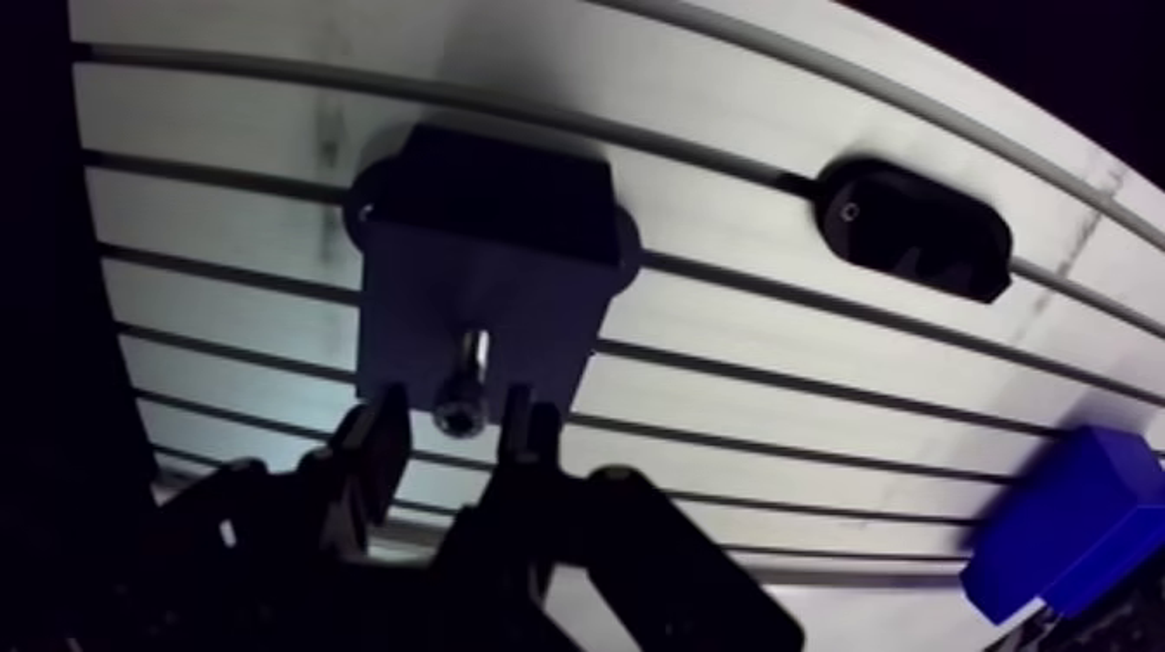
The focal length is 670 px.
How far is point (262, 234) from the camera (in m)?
0.259
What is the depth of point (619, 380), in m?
0.316
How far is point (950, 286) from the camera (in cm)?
23.9
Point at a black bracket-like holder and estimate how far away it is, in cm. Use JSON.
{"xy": [491, 229], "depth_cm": 18.8}
